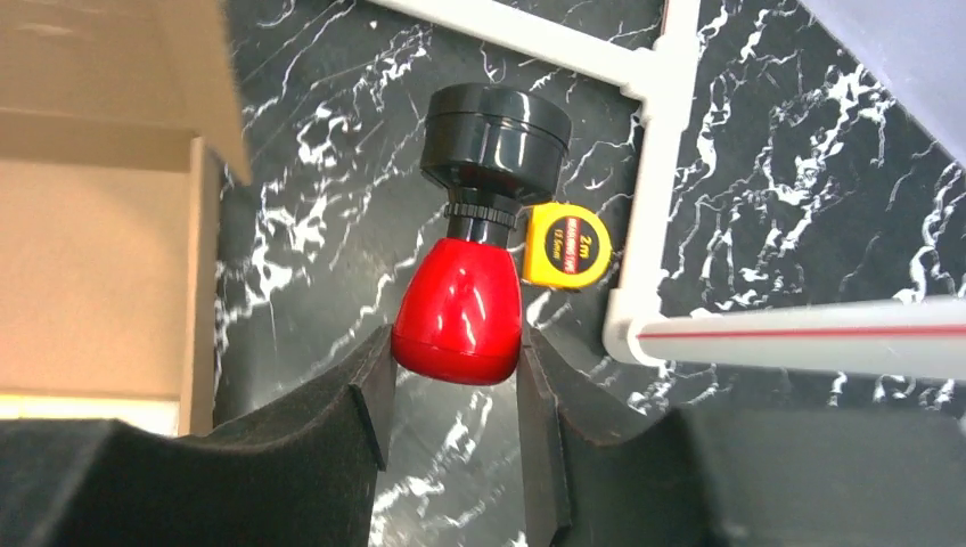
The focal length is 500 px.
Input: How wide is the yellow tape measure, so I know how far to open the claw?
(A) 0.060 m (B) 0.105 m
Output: A
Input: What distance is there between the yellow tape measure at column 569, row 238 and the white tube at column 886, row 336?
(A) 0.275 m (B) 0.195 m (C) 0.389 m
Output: B
